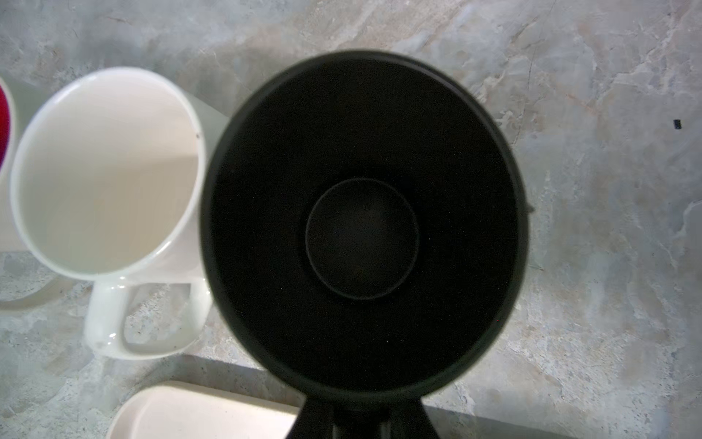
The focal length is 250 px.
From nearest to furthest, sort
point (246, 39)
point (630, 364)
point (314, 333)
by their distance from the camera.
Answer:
point (314, 333), point (630, 364), point (246, 39)

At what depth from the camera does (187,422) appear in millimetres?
161

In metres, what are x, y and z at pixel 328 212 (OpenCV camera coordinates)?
(-0.017, -0.002, 0.133)

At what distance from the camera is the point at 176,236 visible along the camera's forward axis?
0.094 m

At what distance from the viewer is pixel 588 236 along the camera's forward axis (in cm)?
16.9

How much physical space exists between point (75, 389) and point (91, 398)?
0.013 m

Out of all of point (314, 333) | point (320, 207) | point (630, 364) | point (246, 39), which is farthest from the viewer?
point (246, 39)

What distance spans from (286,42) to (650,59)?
276mm

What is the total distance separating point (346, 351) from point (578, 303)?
17.0cm

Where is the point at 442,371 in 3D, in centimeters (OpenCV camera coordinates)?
(2.0, 3.6, 6.1)

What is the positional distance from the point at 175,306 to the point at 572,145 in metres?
0.303

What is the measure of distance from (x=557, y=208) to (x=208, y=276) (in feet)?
0.682

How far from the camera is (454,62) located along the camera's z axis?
18.9cm

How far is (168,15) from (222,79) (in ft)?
0.249

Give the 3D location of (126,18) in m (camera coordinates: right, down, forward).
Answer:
(-0.197, -0.155, 0.207)

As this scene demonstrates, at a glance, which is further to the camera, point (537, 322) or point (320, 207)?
point (537, 322)

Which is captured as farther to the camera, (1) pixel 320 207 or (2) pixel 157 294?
(2) pixel 157 294

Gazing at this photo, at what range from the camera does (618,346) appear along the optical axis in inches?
6.29

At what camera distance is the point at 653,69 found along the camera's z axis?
18.2 cm

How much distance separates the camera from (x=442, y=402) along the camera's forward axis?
160mm

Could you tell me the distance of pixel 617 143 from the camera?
17.6 centimetres

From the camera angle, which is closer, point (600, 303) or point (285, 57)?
point (600, 303)

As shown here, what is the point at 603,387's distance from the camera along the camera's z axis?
15.7 cm
